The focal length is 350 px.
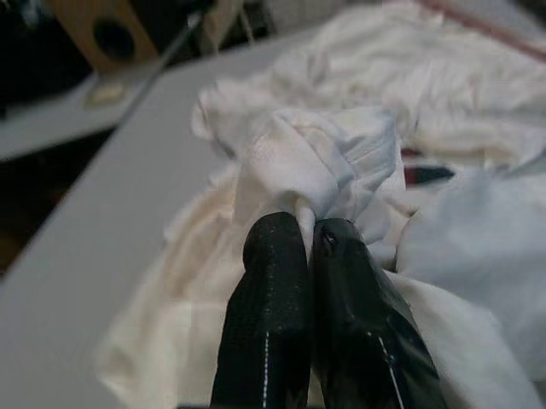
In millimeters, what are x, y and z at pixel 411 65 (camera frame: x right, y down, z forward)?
(195, -207, 488)

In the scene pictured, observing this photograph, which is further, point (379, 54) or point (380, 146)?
point (379, 54)

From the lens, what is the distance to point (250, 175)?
0.344 feet

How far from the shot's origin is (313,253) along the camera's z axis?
0.270 feet

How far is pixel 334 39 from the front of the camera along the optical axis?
0.54m

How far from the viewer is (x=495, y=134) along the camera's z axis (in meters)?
0.33

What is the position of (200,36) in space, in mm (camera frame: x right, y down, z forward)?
(-253, -594, 1165)

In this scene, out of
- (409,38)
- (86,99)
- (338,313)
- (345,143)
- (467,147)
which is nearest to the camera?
(338,313)

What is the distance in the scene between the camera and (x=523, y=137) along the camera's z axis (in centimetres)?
32.5

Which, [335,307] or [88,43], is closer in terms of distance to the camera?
[335,307]

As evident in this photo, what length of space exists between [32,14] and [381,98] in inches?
41.41

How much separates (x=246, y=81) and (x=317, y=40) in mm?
134

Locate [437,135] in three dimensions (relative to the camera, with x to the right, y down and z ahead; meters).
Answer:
(0.169, -0.077, 0.356)

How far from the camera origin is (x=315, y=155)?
0.10 m

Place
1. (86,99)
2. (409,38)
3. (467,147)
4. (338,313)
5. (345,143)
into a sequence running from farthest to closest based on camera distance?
(86,99)
(409,38)
(467,147)
(345,143)
(338,313)

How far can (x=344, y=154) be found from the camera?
0.12 m

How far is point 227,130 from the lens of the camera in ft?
1.60

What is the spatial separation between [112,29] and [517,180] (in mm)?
997

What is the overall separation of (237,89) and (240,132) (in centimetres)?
13.2

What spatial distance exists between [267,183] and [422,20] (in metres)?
0.57

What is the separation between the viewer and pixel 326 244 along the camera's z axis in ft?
0.26

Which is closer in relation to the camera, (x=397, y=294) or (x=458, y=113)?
(x=397, y=294)

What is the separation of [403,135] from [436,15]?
34.4 cm
